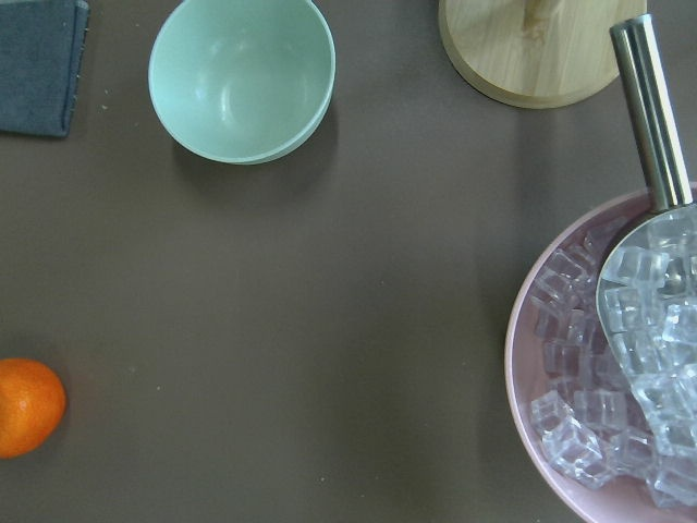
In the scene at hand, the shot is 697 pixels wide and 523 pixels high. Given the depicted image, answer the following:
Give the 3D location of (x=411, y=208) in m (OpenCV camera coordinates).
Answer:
(0.047, -0.039, 0.385)

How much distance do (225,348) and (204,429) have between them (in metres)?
0.065

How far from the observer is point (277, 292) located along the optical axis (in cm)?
39.3

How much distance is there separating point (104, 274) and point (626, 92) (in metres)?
0.388

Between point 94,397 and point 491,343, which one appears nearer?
point 491,343

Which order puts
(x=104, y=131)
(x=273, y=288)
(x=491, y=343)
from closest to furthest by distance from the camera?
(x=491, y=343) → (x=273, y=288) → (x=104, y=131)

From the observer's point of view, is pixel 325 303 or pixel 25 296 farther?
pixel 25 296

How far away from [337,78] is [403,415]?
26.6cm

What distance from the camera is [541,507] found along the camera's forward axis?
0.356m

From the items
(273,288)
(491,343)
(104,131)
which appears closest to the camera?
(491,343)

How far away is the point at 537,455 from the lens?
0.270m

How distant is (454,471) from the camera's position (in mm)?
366

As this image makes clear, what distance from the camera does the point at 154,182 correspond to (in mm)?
413

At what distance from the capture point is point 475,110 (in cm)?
38.6

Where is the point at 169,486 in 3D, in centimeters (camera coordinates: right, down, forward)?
(-14.0, 17.6, 39.0)

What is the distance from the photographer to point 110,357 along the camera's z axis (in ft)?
1.328

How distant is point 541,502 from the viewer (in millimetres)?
356

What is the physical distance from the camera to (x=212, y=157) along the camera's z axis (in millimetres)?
346

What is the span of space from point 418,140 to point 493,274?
0.117 m

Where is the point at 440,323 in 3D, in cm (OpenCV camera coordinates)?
(6.8, 4.7, 37.6)

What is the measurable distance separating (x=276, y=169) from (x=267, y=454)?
22.1cm

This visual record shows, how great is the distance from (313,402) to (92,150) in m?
0.278
